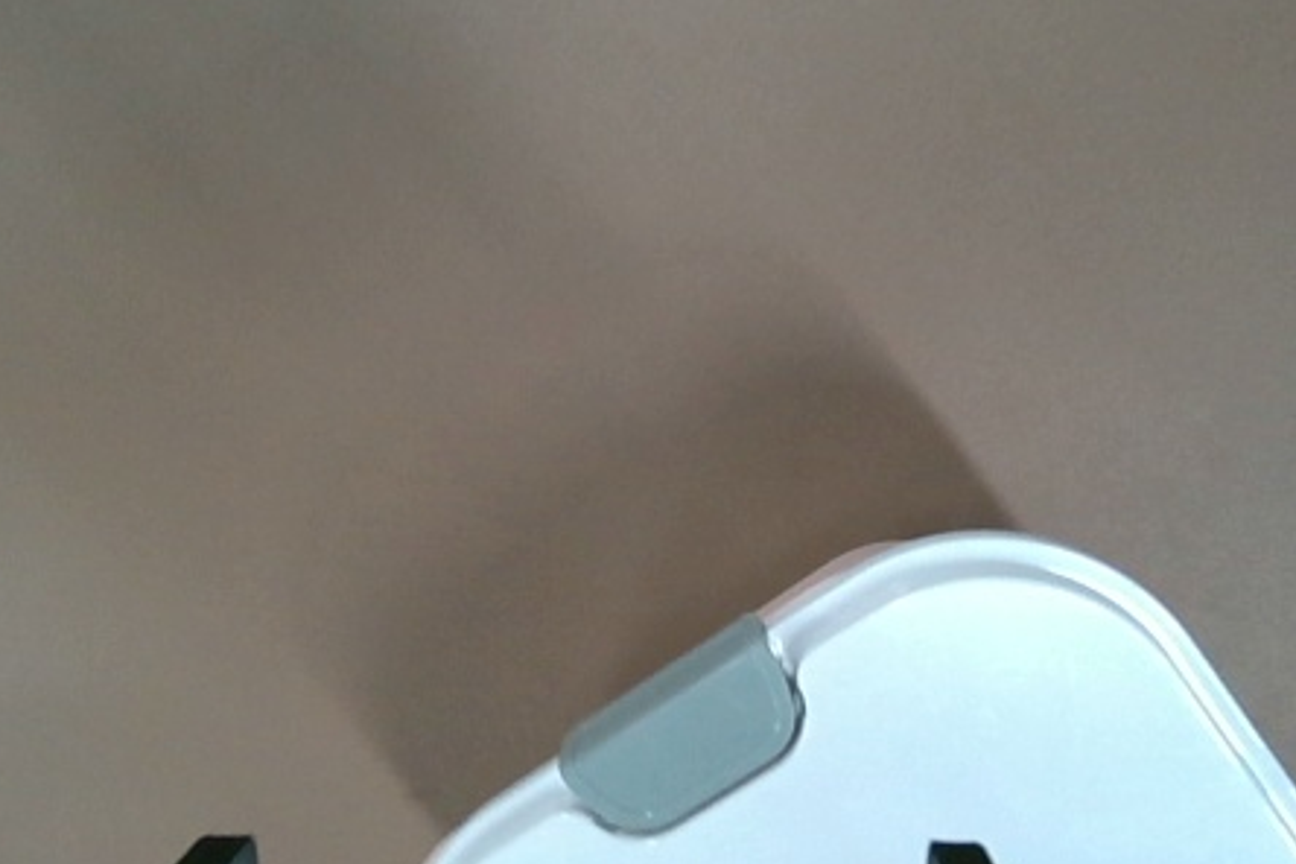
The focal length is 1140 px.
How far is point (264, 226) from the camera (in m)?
0.440
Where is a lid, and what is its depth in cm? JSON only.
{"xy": [1037, 757], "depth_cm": 28.2}
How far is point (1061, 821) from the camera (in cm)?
28.6
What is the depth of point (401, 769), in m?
0.472
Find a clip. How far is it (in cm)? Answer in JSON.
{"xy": [684, 725], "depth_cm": 28.5}
